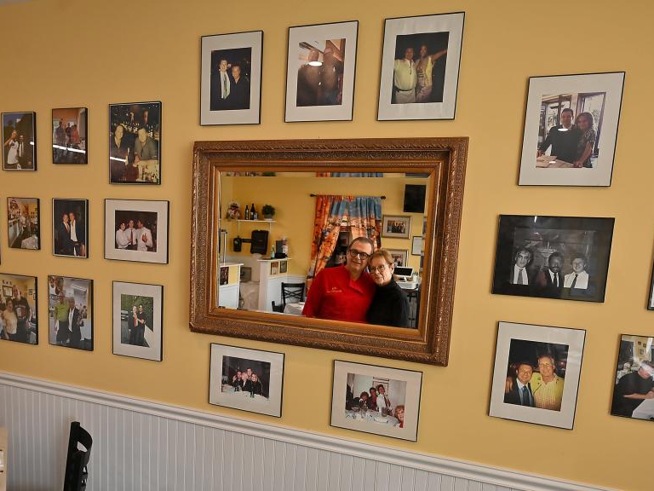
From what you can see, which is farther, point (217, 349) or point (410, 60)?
point (217, 349)

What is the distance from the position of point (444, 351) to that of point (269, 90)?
1.24 meters

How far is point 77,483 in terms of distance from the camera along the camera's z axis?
1.39 meters

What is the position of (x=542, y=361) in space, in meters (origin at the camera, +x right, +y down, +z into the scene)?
(0.77, 0.41, 1.13)

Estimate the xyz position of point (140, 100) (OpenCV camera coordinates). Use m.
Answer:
(-0.82, -0.65, 1.59)

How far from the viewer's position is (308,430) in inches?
57.5

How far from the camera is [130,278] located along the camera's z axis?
5.54ft

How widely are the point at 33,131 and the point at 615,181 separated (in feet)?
8.25

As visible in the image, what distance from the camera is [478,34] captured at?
3.69 ft

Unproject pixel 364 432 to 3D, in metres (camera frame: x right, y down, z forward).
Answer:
(0.16, 0.77, 1.38)

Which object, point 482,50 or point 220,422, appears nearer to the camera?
point 482,50

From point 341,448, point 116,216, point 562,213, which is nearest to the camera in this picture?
point 562,213

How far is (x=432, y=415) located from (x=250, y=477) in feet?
2.90

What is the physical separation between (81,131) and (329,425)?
5.77 ft

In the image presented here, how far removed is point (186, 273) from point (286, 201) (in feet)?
1.95

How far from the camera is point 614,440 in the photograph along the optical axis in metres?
1.08

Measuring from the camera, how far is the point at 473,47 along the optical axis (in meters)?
1.13

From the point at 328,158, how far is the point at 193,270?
0.76 metres

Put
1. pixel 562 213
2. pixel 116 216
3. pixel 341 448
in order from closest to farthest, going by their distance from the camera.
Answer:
pixel 562 213 → pixel 341 448 → pixel 116 216

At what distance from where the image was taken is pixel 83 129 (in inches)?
66.7

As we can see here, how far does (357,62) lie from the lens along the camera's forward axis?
4.16 ft

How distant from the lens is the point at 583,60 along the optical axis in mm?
1024

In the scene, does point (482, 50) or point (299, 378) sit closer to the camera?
point (482, 50)
